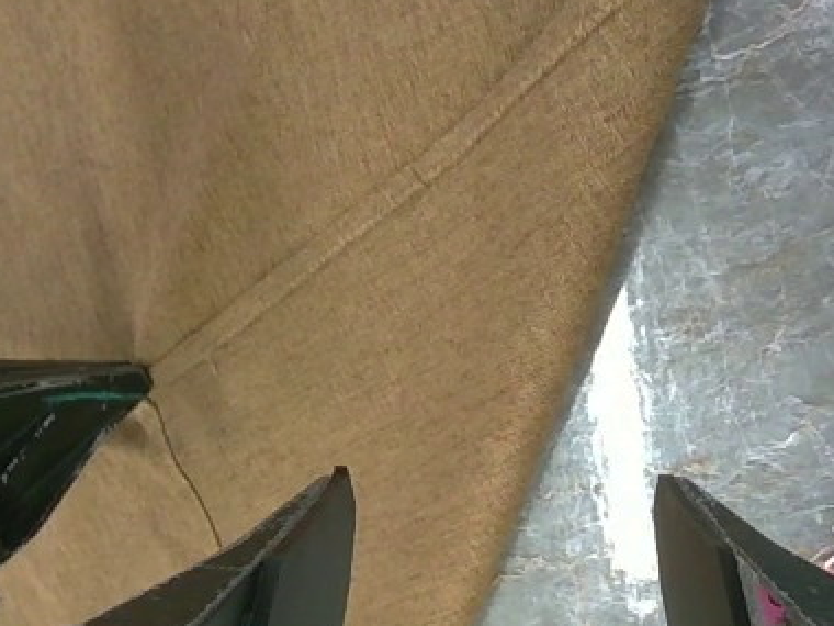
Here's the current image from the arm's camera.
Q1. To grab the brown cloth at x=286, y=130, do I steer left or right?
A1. left

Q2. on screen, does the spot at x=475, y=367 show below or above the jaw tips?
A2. above

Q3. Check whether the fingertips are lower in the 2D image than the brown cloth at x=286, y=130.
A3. yes

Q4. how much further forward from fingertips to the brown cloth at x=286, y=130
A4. ~6.3 inches

